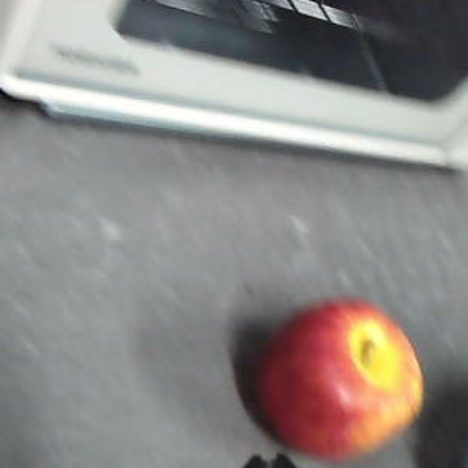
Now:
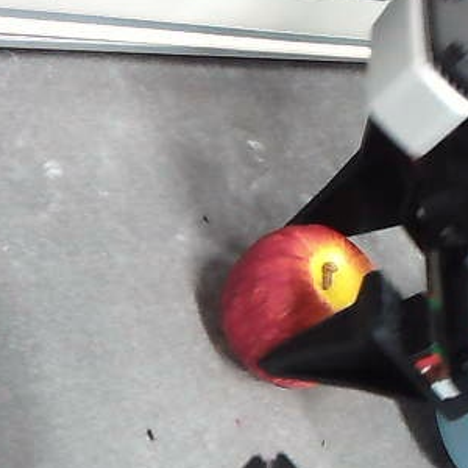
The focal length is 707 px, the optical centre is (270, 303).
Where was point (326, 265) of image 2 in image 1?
[365, 341]
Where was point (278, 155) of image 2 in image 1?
[321, 238]
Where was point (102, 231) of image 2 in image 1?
[149, 292]
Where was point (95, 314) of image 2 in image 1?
[136, 369]
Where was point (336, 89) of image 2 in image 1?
[377, 182]
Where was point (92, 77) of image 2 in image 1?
[154, 151]
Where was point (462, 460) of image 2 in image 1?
out of view
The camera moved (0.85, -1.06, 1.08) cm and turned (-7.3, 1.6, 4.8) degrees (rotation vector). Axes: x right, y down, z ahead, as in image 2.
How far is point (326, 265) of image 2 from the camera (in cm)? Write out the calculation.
In image 1: (365, 341)
Lens distortion: small
With the camera's turn undone = (365, 341) rotated by (7.3, -1.6, -4.8) degrees = (344, 244)
Parallax in y = 244 − 265 = -21 px
Pixels from centre = 244 − 303 = -59 px
Depth = (focal length × move down − pixels from centre × move ahead) / parallax = (707 × (-1.06) − (-59) × 1.08) / (-21) = (-749.42 − (-63.72)) / (-21) = -685.7 / (-21) = 32.7 cm
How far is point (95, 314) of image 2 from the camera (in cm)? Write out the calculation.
In image 1: (136, 369)
Lens distortion: small
With the camera's turn undone = (136, 369) rotated by (7.3, -1.6, -4.8) degrees = (118, 291)
Parallax in x = 118 − 95 = 23 px
Pixels from centre = 118 − 270 = -152 px
Depth = (focal length × move right − pixels from centre × move ahead) / parallax = (707 × 0.85 − (-152) × 1.08) / 23 = (600.95 − (-164.16)) / 23 = 765.11 / 23 = 33.3 cm
